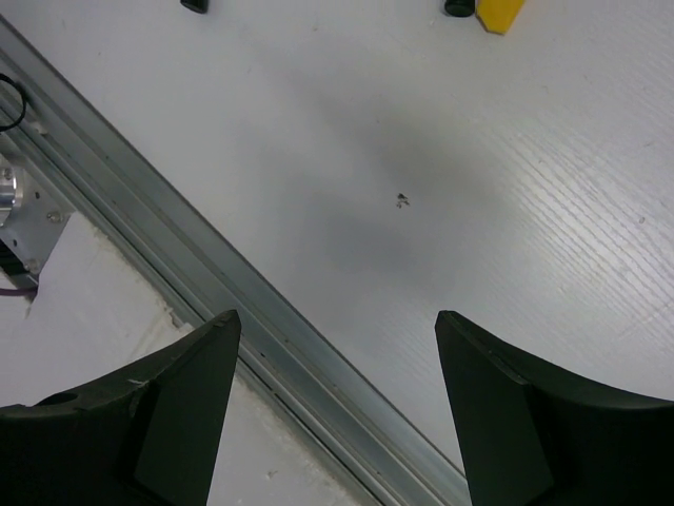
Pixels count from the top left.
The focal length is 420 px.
Prompt: Would you say the point at column 78, row 159 sits under 200 mm away from the camera? Yes or no?
Response: No

Prompt: Would you say the point at column 532, row 38 sits under 530 mm away from the camera? Yes or no?
Response: Yes

Prompt: Would you say the point at column 163, row 440 sits under 200 mm away from the camera? Yes or no?
Response: Yes

Prompt: Would you say the point at column 4, row 170 sits under 800 mm away from the camera? Yes or no?
Response: Yes

Prompt: Would you say the point at column 16, row 76 sits under 200 mm away from the camera? Yes or no?
Response: No

Prompt: Would you say the point at column 353, row 52 sits under 600 mm away from the camera? Yes or no?
Response: Yes

Prompt: What distance separates the point at column 16, row 174 from the camera? Reply in plain English.
Response: Estimated at 379 mm.

Prompt: How far is the point at column 163, row 440 from the point at column 16, row 76? Reply in plain English.
Response: They're about 443 mm apart.

